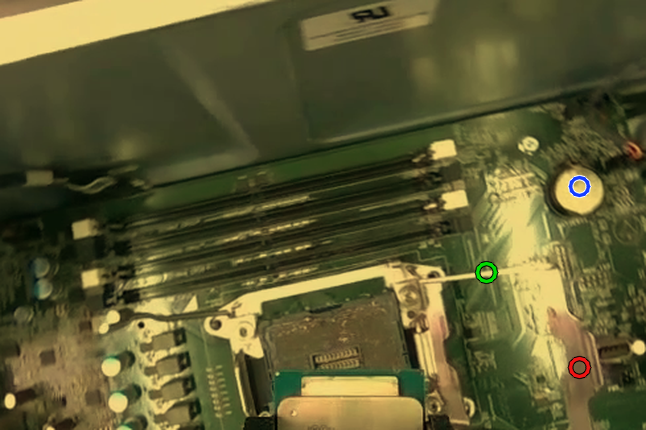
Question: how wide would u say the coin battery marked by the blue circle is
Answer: 2.3 cm.

